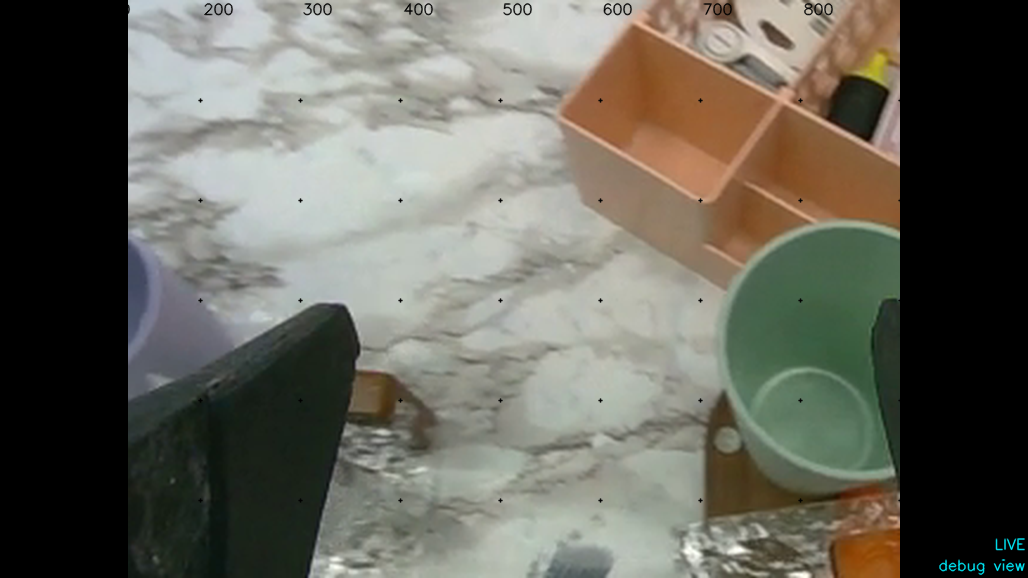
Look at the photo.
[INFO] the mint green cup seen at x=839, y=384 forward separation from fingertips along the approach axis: 12 cm
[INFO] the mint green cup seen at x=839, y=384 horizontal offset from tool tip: right 9 cm
